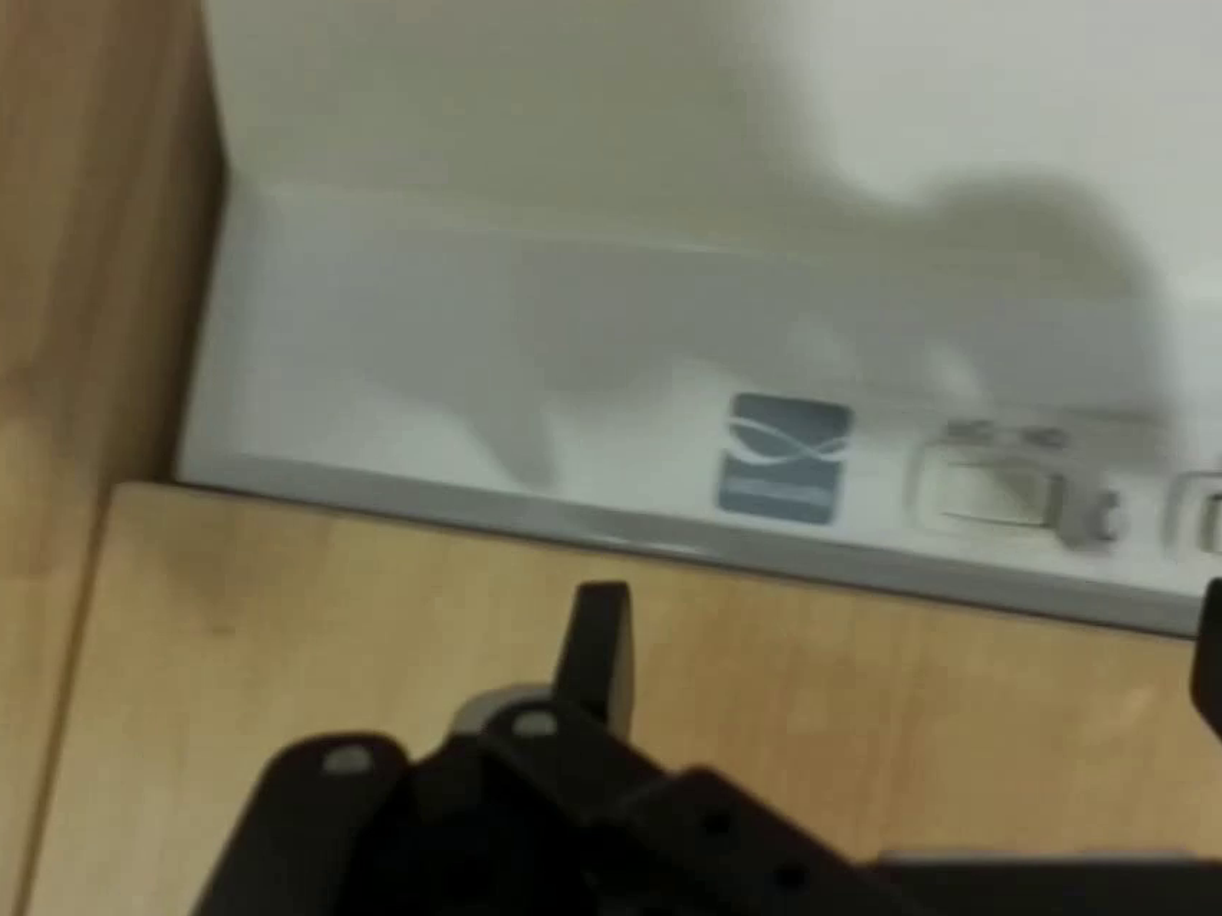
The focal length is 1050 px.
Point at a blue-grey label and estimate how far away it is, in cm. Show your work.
Location: (786, 458)
Endpoints: (774, 518), (794, 398)
Apparent size = sqrt((794 - 774)**2 + (518 - 398)**2) = 122 px
Actual size ~ 2.3 cm
Depth = focal length * actual size / apparent size = 1050 * 2.3 / 122 = 19.8 cm
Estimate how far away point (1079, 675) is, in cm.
18.0
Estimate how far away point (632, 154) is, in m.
0.185
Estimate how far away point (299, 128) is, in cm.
19.6
